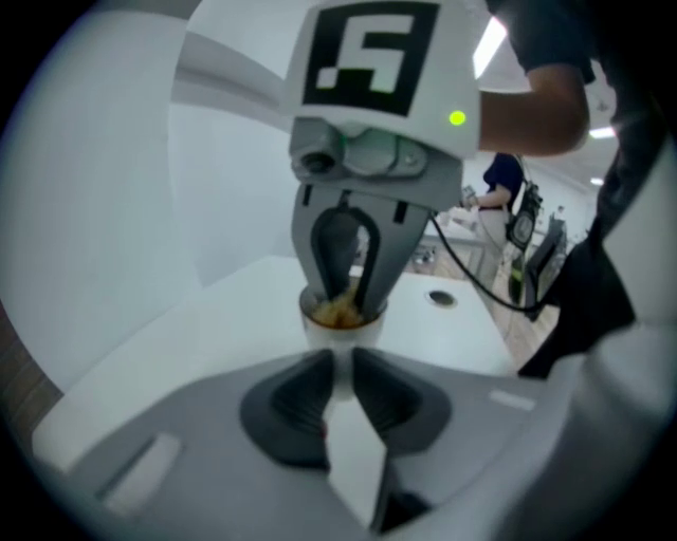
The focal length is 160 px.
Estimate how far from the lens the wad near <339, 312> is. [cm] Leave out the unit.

12.2

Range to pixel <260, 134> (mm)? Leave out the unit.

549

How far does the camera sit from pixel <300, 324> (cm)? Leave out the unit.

23.9

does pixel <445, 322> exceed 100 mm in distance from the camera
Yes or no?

Yes.

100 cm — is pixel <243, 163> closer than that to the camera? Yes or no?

Yes.

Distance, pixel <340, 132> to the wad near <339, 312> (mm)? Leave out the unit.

130

